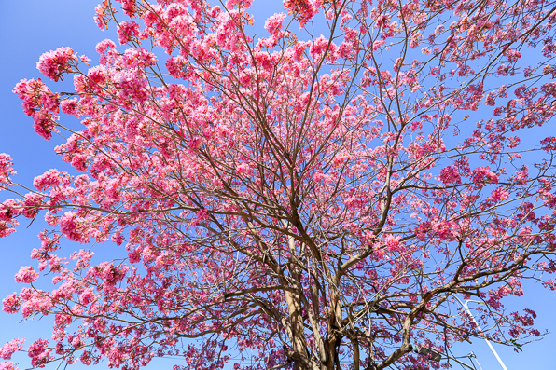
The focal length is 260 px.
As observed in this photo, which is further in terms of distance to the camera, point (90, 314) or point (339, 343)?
point (90, 314)

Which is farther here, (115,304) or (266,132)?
(115,304)

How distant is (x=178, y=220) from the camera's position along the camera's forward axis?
5.30 metres

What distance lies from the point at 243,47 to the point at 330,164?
3.63 m

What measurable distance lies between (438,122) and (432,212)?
1950 mm

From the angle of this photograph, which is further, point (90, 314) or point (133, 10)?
point (90, 314)

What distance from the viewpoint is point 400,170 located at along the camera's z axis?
5672 millimetres

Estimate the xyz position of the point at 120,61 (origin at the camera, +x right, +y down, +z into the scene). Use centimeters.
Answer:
(-241, -190, 402)

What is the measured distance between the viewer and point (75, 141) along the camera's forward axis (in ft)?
14.0

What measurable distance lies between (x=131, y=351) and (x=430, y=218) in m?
7.51

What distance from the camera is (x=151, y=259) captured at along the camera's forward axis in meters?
6.13

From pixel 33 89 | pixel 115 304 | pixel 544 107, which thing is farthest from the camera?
pixel 115 304

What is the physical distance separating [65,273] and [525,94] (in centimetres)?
999

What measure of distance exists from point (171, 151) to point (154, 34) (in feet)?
5.80

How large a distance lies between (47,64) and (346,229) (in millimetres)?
5447

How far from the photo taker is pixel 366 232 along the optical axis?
5186 millimetres

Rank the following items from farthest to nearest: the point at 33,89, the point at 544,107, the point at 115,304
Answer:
the point at 115,304, the point at 544,107, the point at 33,89

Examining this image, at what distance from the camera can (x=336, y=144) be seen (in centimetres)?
738

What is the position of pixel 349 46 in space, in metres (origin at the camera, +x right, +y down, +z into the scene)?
(1.31, -2.56, 4.83)

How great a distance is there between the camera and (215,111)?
5.59 metres

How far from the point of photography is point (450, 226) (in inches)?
171

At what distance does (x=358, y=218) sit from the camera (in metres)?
6.30

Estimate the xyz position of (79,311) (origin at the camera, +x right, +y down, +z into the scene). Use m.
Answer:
(-4.65, 2.98, 6.16)
